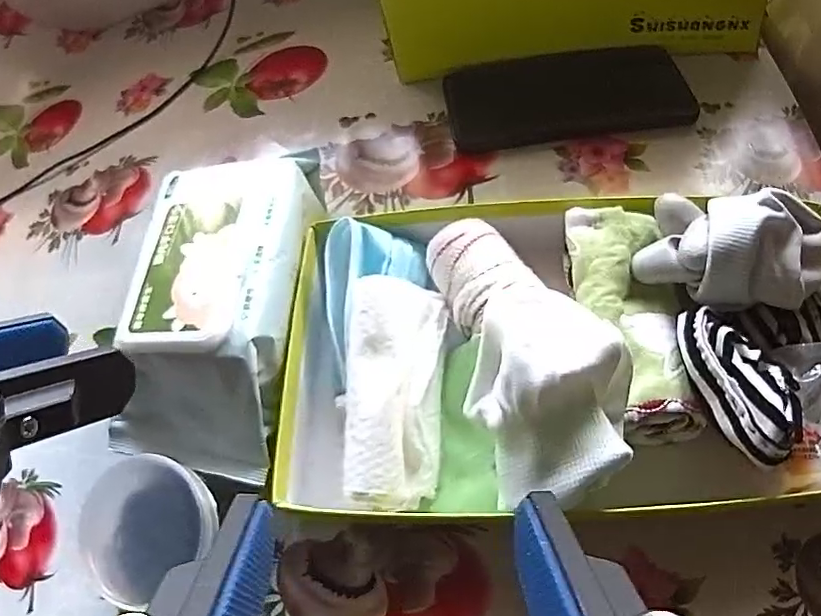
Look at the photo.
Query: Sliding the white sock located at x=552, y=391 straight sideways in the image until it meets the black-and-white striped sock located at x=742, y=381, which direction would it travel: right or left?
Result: right
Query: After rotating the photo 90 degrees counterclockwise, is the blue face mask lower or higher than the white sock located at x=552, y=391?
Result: lower
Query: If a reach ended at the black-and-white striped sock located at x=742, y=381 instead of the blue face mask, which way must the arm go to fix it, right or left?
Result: left
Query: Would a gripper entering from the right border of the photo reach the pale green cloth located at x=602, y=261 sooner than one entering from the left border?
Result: yes
